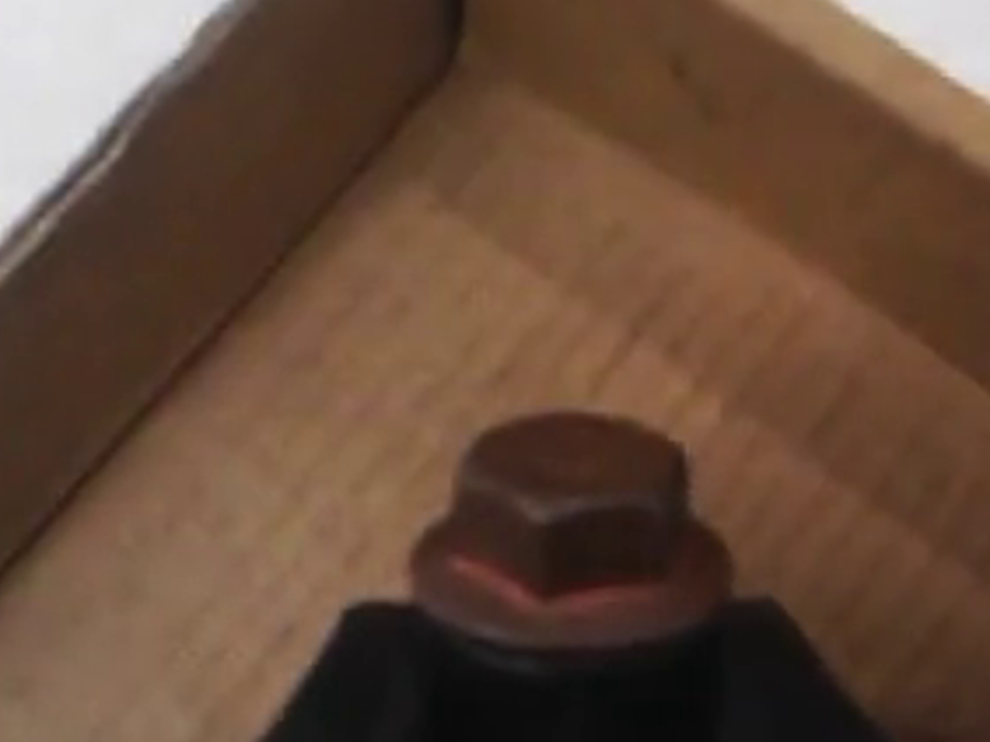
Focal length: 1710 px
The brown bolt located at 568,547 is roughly 1.8 centimetres across.
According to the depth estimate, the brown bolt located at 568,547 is 10.3 centimetres from the camera.
